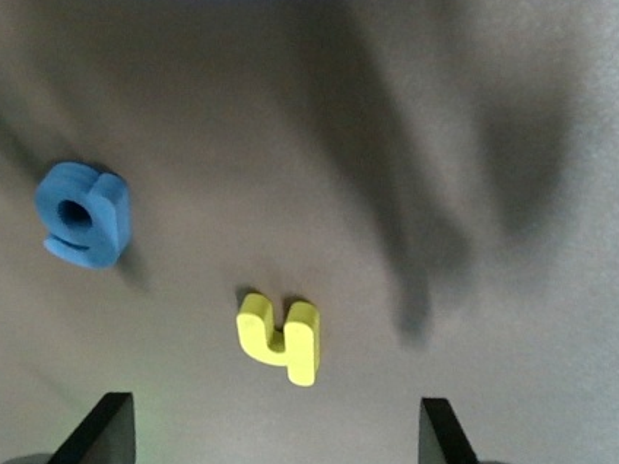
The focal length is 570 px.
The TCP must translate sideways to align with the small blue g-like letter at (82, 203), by 0.049 meters left.
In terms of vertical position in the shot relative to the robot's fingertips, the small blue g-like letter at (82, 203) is further up.
